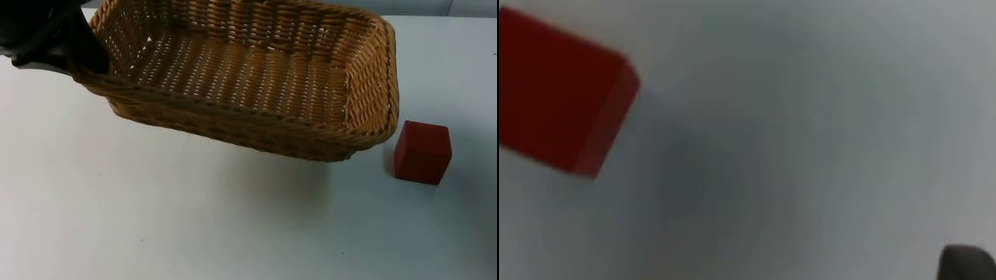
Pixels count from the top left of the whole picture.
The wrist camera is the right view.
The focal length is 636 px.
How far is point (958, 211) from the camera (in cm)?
29.2
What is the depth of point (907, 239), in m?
0.29
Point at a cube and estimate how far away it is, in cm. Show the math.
Position in the image: (538, 92)
Edge pixels: (519, 152), (570, 33)
Apparent size = √((570 − 519)² + (152 − 33)²) = 129 px
True size ≈ 4.8 cm
Depth = focal length × true size / apparent size = 636 × 4.8 / 129 = 23.7 cm
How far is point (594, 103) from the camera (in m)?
0.24
